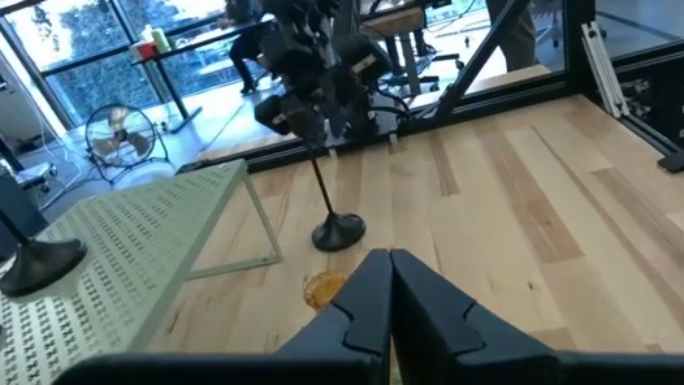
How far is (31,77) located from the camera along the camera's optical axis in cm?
450.0

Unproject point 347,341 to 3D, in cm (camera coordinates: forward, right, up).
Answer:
(6.1, 0.1, -2.2)

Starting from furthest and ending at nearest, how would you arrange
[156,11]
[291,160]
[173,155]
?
[156,11] → [173,155] → [291,160]

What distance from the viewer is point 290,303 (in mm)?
468

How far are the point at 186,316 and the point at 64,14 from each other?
16.240 ft

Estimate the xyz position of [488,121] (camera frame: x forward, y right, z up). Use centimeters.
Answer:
(71.3, 25.0, 12.1)

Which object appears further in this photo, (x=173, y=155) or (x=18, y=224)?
(x=173, y=155)

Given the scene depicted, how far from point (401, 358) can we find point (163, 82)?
4.994 m

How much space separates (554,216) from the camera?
17.99 inches

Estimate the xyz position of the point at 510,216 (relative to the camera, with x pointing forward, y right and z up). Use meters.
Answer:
(0.480, 0.195, -0.028)

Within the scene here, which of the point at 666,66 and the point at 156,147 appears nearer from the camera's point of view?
the point at 666,66

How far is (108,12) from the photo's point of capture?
166.82 inches

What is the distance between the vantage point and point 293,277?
506 mm

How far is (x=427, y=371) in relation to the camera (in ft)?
0.232

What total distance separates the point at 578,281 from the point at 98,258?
0.431m

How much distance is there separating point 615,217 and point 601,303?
0.403 ft

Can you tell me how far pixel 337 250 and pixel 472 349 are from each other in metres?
0.471

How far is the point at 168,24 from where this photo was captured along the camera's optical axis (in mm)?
4210

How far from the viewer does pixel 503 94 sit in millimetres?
740

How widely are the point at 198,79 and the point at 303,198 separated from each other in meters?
4.257

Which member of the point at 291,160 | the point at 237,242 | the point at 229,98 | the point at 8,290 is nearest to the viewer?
the point at 8,290

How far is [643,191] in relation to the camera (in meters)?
0.447

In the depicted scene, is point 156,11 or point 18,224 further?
point 156,11
